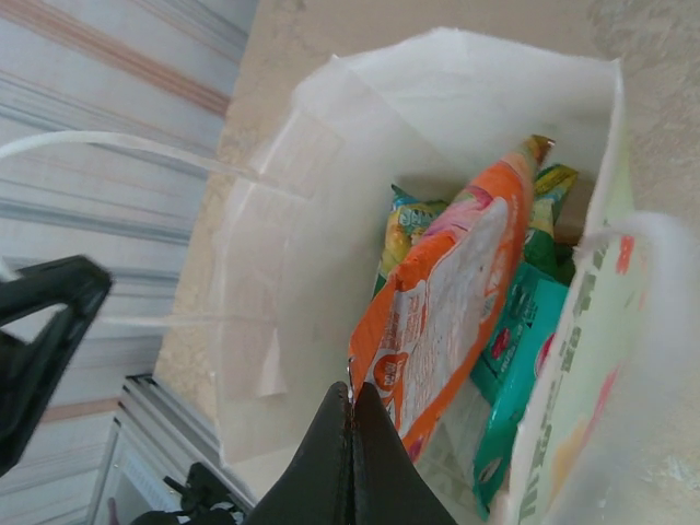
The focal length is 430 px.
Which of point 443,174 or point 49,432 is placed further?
point 49,432

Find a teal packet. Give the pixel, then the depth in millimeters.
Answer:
(512, 377), 211 millimeters

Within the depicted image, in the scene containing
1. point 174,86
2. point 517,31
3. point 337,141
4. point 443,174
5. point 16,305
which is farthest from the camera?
point 174,86

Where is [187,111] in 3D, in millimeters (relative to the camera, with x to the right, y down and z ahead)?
(-244, -228, 656)

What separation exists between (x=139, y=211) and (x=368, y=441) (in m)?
0.67

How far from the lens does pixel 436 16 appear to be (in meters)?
0.45

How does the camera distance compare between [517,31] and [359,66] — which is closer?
[359,66]

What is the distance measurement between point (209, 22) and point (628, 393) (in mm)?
694

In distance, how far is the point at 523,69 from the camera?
0.16 meters

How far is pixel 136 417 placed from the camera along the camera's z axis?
688 mm

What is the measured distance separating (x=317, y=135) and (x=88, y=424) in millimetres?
704

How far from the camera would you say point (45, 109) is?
51.8 centimetres

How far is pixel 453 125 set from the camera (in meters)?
0.23

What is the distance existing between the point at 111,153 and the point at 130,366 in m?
0.35

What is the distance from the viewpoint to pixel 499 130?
227 mm

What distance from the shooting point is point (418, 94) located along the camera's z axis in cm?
20.9

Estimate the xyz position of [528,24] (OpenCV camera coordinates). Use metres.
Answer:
(0.166, -0.216, 0.392)

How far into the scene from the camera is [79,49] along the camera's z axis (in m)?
0.53
